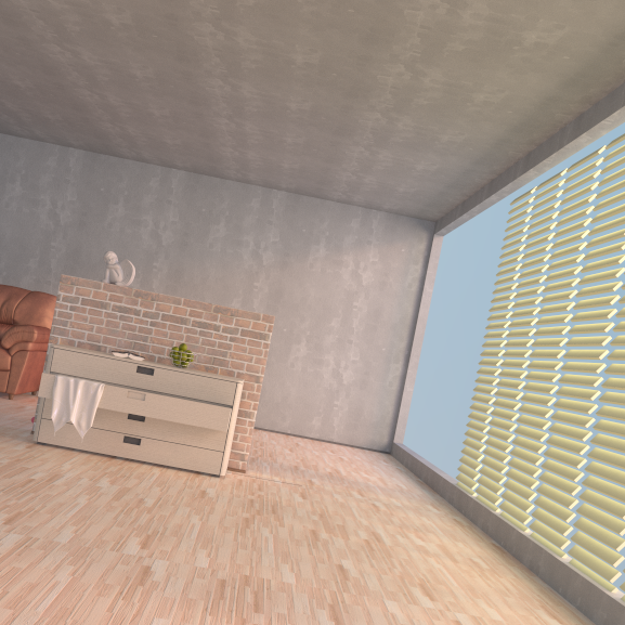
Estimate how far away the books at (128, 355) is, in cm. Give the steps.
Edge pixels: (111, 353), (144, 359)
True size: about 21.2 cm
Size in pixels = sqrt((144 - 111)^2 + (359 - 353)^2) = 34 px
Focal length: about 960 px
Distance = focal length * true size / size in pixels = 960 * 21.2 / 34 = 598.6 cm
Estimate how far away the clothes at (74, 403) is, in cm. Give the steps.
Edge pixels: (94, 381), (82, 439)
True size: about 35.1 cm
Size in pixels = sqrt((94 - 82)^2 + (439 - 381)^2) = 59 px
Distance = focal length * true size / size in pixels = 960 * 35.1 / 59 = 571.1 cm
